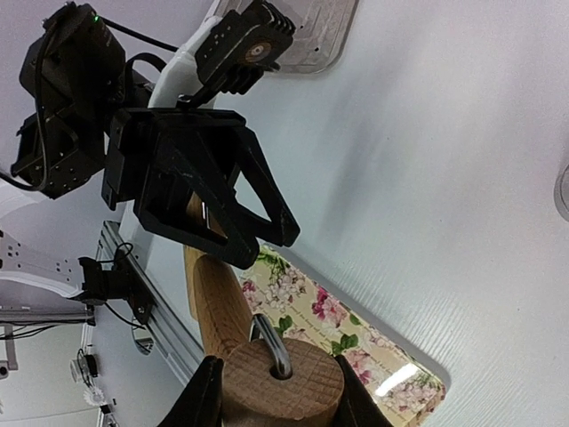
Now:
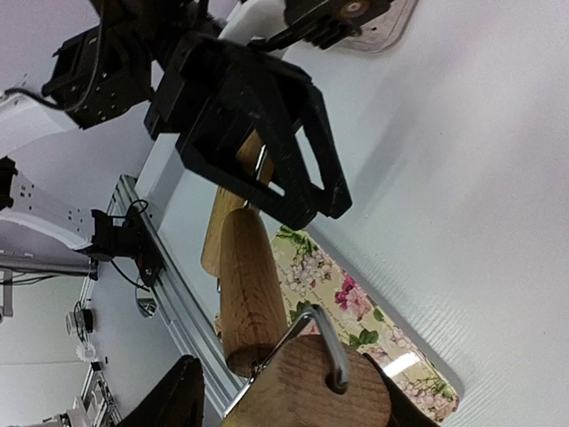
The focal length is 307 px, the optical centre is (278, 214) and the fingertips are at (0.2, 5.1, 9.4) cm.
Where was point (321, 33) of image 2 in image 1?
[234, 82]
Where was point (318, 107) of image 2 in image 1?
[251, 148]
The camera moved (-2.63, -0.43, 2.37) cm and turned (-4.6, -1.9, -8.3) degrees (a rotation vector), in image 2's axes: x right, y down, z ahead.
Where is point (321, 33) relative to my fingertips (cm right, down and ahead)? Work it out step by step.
Same point in image 1: (234, 82)
Lens distortion: too large to triangulate
Estimated depth: about 13.8 cm
Right of the camera: about 2.2 cm
Down from the camera: about -9.3 cm
From the fingertips = (right, down, depth) - fingertips = (2.2, -9.3, 13.8) - (0.2, 5.1, 9.4) = (2.0, -14.4, 4.4) cm
Between the fingers? no
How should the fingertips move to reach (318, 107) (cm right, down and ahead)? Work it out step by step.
Same point in image 1: (251, 148)
Lens distortion: small
With the camera's turn undone = (251, 148) rotated by (4.6, 1.9, 8.3) degrees = (273, 119)
Parallax in x = 273 - 318 = -45 px
Pixels from centre = 273 - 278 = -5 px
Depth = (focal length * move right - pixels from centre * move ahead) / parallax = (307 * (-2.63) - (-5) * 2.37) / (-45) = (-807.41 - (-11.85)) / (-45) = -795.56 / (-45) = 17.7 cm
Right of the camera: about 2.5 cm
Down from the camera: about -6.5 cm
From the fingertips = (right, down, depth) - fingertips = (2.5, -6.5, 17.7) - (0.2, 5.1, 9.4) = (2.3, -11.6, 8.3) cm
Between the fingers? no
